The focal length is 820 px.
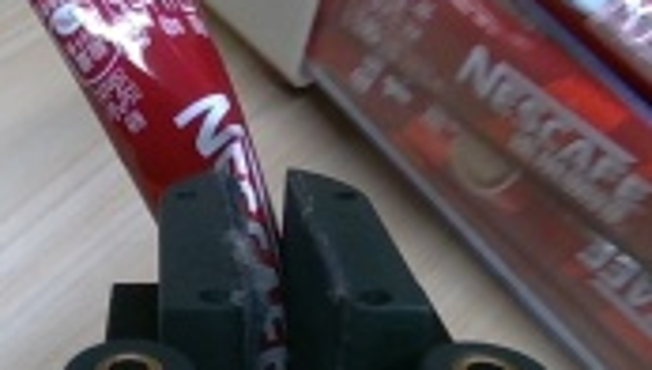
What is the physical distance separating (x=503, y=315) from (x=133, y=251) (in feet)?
0.28

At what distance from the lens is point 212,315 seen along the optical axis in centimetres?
7.5

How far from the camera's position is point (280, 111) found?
213 mm

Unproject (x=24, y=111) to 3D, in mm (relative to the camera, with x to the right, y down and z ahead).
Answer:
(-75, -18, 195)

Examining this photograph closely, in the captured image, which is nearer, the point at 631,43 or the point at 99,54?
the point at 99,54

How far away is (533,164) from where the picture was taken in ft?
0.53

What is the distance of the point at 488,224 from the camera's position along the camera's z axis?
0.590ft

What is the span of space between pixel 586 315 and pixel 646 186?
3.8 centimetres

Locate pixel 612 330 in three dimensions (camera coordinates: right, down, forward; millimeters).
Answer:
(55, 28, 172)

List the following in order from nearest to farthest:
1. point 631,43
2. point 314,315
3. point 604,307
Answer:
point 314,315
point 631,43
point 604,307

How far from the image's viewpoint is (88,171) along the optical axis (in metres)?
0.19

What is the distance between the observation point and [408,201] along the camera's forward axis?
0.21m

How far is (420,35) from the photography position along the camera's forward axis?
0.536 ft

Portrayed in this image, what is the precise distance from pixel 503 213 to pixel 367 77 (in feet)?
0.13

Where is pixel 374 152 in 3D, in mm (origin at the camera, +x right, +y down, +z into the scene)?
(11, -8, 213)

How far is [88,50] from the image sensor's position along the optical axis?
0.10 meters

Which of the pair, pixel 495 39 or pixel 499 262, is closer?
pixel 495 39

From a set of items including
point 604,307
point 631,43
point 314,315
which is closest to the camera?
point 314,315

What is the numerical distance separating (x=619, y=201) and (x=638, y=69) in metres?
0.02

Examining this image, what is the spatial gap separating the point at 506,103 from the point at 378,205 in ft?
0.18

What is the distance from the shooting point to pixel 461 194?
180mm

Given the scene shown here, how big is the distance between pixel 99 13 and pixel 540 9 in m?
0.08

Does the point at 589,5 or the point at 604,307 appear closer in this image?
the point at 589,5
